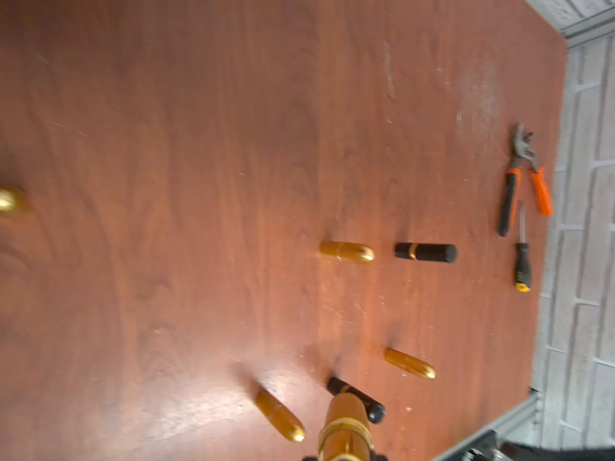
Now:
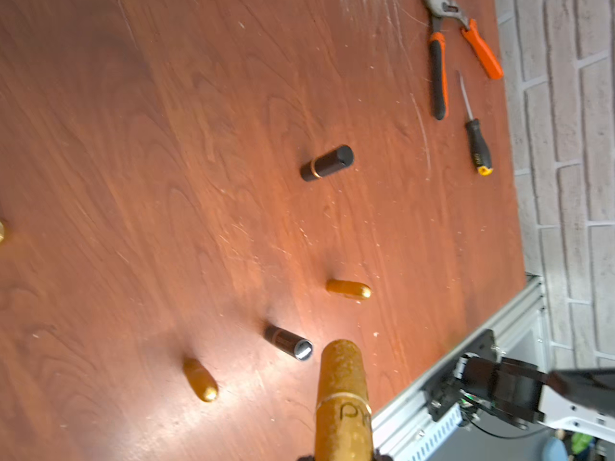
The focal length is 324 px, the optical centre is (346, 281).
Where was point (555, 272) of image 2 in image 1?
[554, 392]
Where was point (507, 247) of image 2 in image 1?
[522, 358]
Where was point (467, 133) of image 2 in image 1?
[515, 252]
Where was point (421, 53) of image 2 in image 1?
[500, 180]
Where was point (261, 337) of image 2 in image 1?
[323, 385]
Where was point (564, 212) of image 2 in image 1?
[575, 342]
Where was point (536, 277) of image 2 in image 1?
[535, 392]
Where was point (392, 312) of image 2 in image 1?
[425, 392]
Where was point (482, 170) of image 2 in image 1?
[521, 287]
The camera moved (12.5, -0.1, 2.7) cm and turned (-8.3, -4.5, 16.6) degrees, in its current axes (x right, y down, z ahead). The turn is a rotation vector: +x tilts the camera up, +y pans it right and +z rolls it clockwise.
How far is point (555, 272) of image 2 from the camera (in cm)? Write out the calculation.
In image 1: (554, 392)
Lens distortion: small, but non-square pixels can throw off triangulation
Depth ≈ 70.8 cm
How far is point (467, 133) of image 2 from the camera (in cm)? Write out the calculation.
In image 1: (515, 252)
Lens distortion: small, but non-square pixels can throw off triangulation
Depth ≈ 54.6 cm
